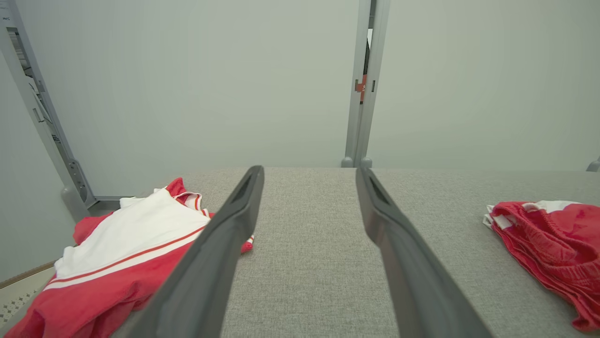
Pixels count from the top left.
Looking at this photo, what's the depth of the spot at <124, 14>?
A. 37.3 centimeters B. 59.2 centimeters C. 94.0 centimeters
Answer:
B. 59.2 centimeters
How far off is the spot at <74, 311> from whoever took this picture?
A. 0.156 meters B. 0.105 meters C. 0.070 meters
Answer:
A. 0.156 meters
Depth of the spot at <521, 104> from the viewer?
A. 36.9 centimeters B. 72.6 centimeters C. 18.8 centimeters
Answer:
B. 72.6 centimeters
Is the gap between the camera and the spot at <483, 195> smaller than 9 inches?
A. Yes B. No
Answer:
B. No
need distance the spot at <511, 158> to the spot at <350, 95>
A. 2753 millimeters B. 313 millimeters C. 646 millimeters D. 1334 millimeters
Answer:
C. 646 millimeters
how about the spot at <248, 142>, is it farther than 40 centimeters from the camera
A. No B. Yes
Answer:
B. Yes
